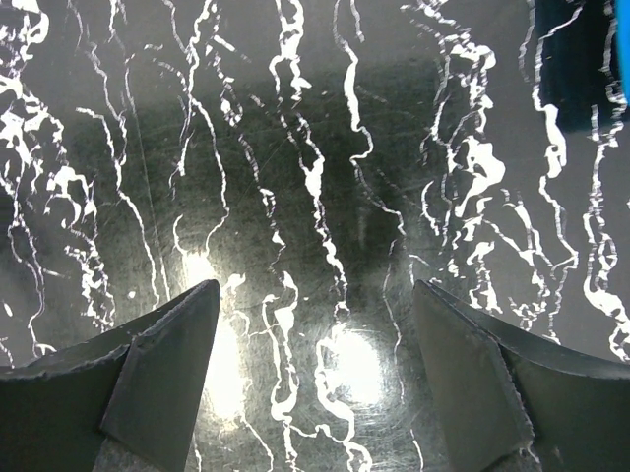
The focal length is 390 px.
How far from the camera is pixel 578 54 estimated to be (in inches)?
10.76

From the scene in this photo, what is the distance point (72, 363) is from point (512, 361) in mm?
85

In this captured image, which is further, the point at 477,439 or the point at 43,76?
the point at 43,76

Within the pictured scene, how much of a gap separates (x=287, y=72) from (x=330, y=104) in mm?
39

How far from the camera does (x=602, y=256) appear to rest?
28.8cm

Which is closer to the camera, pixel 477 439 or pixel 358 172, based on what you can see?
pixel 477 439

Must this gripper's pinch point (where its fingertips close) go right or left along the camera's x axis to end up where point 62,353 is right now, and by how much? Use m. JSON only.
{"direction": "left", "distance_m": 0.052}

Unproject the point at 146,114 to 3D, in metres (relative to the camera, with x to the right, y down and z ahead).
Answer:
(-0.129, -0.094, 0.286)

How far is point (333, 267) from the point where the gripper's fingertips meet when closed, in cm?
14.6

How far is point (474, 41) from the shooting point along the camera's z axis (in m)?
0.274

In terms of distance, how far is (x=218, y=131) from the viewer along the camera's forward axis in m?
0.286

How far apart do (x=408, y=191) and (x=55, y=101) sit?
273 mm

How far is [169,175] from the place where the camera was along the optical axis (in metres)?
0.290

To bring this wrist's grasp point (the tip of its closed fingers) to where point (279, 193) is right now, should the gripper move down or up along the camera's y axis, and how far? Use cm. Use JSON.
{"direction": "up", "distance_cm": 5.5}

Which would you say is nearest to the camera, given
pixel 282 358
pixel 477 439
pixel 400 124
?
pixel 477 439

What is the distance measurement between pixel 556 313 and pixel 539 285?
0.085 ft

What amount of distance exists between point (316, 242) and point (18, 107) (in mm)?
247

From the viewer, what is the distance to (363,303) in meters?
0.297

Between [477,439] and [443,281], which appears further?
[443,281]

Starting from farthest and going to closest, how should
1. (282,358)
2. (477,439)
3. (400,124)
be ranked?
(282,358) > (400,124) > (477,439)

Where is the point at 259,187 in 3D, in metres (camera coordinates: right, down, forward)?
(-0.045, -0.040, 0.289)

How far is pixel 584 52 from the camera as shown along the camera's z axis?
0.273 meters

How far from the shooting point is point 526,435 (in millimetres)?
70

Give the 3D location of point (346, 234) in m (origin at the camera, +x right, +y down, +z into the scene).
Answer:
(0.020, -0.004, 0.292)

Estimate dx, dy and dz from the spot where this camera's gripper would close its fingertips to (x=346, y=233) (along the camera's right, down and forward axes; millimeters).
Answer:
(22, -24, 142)

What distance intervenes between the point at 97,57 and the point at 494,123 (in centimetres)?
29.6

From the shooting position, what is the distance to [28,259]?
0.300 meters
